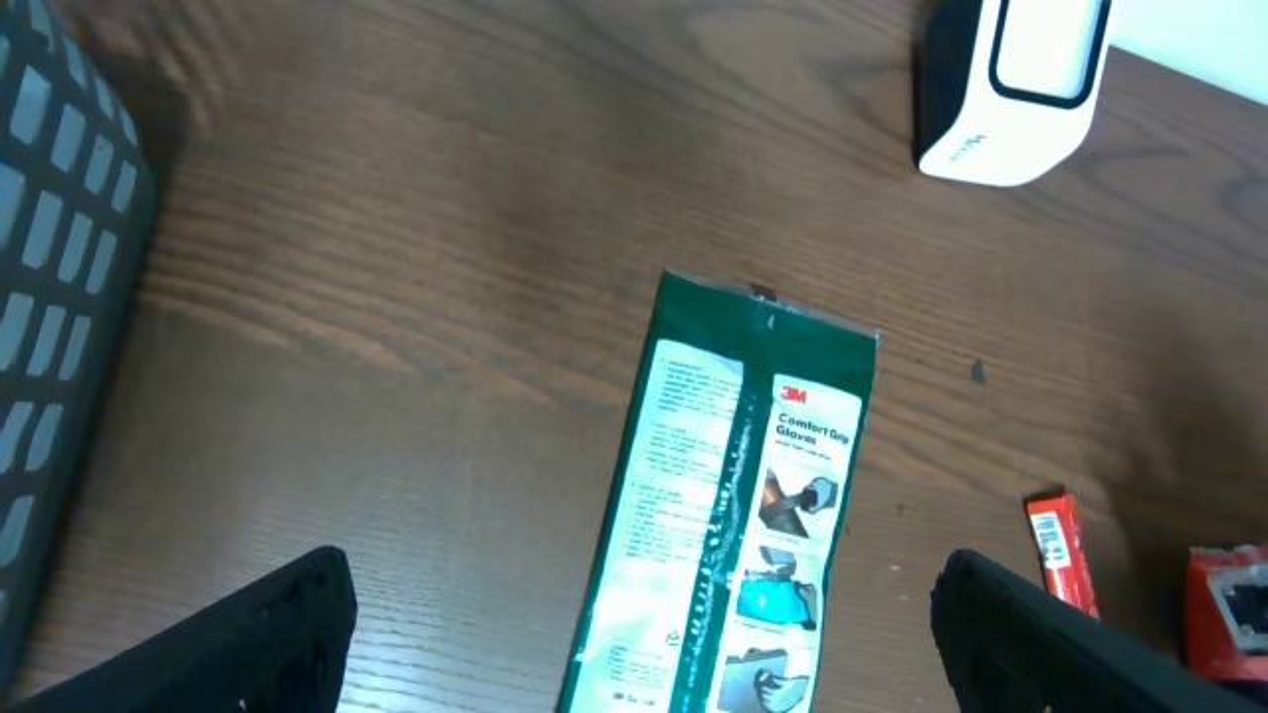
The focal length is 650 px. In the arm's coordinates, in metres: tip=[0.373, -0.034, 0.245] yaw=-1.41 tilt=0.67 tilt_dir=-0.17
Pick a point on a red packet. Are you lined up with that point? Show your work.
Red packet: at (1055, 511)
Where the gripper would land, going straight down: (516, 499)
Offset right in the picture ≈ 0.339 m
Offset up in the picture ≈ -0.010 m
Picture right, in the arm's axes = (cos(yaw), sin(yaw)) = (cos(-1.41), sin(-1.41)) = (0.160, -0.987)
Picture up, in the arm's axes = (-sin(yaw), cos(yaw)) = (0.987, 0.160)
Move = offset right × picture right + offset up × picture up = 0.339 × (0.160, -0.987) + (-0.010) × (0.987, 0.160) = (0.044, -0.336) m
Goal = tip + move = (0.373, -0.034) + (0.044, -0.336) = (0.417, -0.370) m
Length of the move = √(0.044² + (-0.336)²) = 0.339 m
Lined up (within 0.02 m)? 0.339 ≥ 0.02, so no
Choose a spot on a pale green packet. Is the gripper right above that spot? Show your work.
Pale green packet: at (724, 521)
Where the gripper would land, going straight down: (516, 499)
Offset right in the picture ≈ 0.110 m
Offset up in the picture ≈ -0.012 m
Picture right, in the arm's axes = (cos(yaw), sin(yaw)) = (cos(-1.41), sin(-1.41)) = (0.160, -0.987)
Picture up, in the arm's axes = (-sin(yaw), cos(yaw)) = (0.987, 0.160)
Move = offset right × picture right + offset up × picture up = 0.110 × (0.160, -0.987) + (-0.012) × (0.987, 0.160) = (0.006, -0.110) m
Goal = tip + move = (0.373, -0.034) + (0.006, -0.110) = (0.379, -0.144) m
Length of the move = √(0.006² + (-0.110)²) = 0.110 m
Lined up (within 0.02 m)? 0.110 ≥ 0.02, so no
